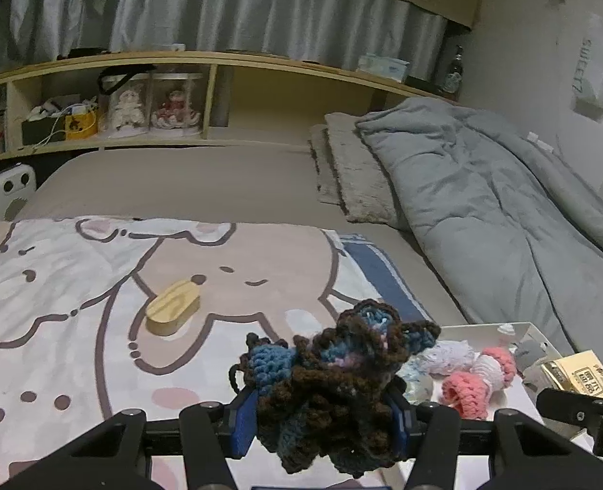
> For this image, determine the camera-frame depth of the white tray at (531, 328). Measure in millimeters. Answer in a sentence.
From where the picture was taken, the white tray at (531, 328) is about 460 mm away.
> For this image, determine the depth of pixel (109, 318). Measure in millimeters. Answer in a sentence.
From where the picture was taken, pixel (109, 318) is about 403 mm away.
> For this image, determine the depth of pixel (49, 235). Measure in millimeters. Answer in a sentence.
From where the picture was taken, pixel (49, 235) is about 521 mm away.
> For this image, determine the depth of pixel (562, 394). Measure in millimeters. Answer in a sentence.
From where the picture was taken, pixel (562, 394) is about 147 mm away.
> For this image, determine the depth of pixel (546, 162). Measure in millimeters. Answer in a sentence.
From where the picture was taken, pixel (546, 162) is about 746 mm away.
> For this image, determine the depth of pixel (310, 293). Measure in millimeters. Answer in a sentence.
From where the picture was taken, pixel (310, 293) is about 520 mm away.
